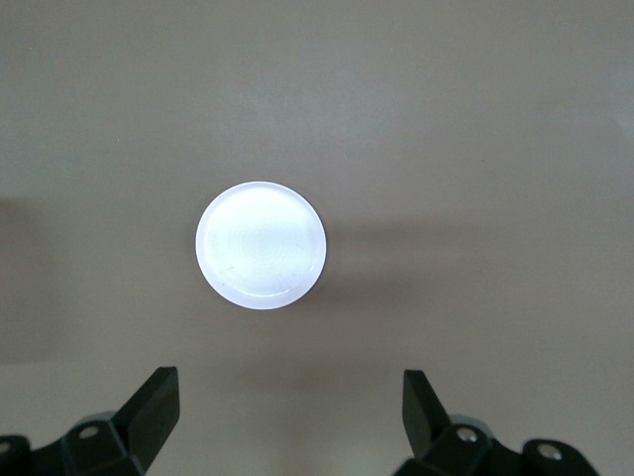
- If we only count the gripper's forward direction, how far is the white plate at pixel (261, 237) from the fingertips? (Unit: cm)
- 39.1 cm along the approach axis.
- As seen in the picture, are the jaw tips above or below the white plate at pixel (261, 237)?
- In the picture, the jaw tips are below the white plate at pixel (261, 237).
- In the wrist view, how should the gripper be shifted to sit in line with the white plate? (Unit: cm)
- Adjust 6.9 cm left and 1.8 cm up.
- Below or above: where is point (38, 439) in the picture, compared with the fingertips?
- Point (38, 439) appears below the fingertips in the picture.
